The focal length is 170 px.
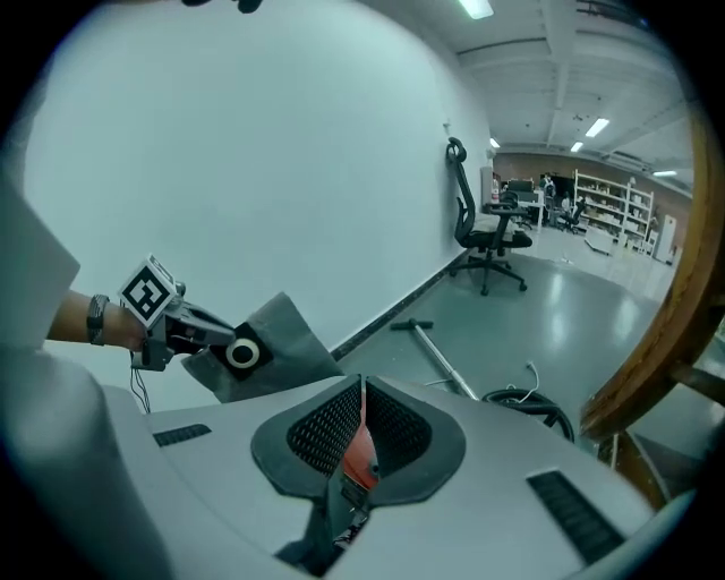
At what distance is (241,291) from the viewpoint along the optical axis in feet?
1.673

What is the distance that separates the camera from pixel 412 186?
36.11 inches

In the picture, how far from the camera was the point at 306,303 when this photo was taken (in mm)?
695

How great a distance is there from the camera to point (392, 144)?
73.0 cm

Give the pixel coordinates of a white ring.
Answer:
(242,354)

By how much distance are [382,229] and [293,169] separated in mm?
506

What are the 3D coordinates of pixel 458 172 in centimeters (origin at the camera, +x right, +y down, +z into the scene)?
(70.5, -89.7, 104.0)

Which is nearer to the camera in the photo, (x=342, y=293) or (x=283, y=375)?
(x=283, y=375)

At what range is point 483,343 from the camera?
2.718 feet

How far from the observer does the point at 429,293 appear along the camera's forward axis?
132.6cm

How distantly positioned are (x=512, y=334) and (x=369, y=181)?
1.161m

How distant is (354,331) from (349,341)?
62 millimetres

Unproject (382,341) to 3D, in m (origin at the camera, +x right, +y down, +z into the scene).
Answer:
(0.104, 0.295, 0.982)

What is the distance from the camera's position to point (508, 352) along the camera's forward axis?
0.733 m

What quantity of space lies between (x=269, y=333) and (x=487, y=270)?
5.194ft

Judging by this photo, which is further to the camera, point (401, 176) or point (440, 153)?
point (440, 153)

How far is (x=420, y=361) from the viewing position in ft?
2.667

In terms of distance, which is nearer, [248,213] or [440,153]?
[248,213]
